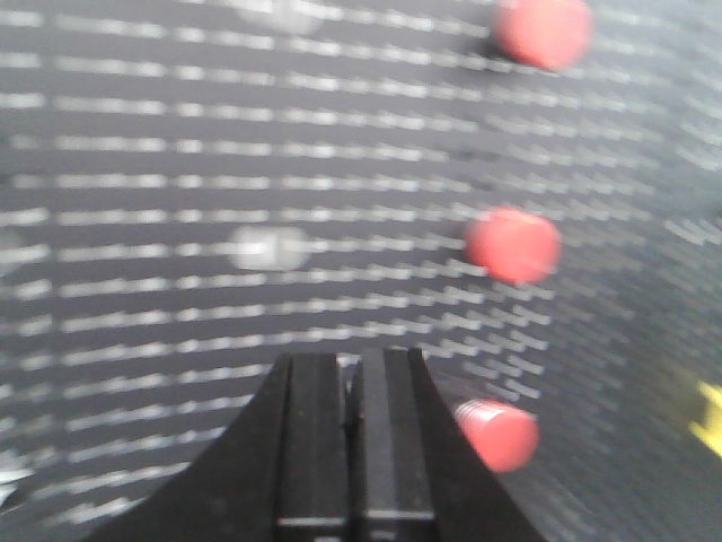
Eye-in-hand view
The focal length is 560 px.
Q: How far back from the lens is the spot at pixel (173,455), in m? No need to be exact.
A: 0.29 metres from the camera.
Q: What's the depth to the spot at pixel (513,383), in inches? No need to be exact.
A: It's 14 inches away.
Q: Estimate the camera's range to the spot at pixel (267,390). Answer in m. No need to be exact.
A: The depth is 0.10 metres.
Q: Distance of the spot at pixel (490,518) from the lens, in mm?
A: Around 68 millimetres.
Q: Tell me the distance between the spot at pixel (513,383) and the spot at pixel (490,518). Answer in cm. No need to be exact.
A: I'd say 30 centimetres.
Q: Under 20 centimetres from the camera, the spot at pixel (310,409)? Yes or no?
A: yes
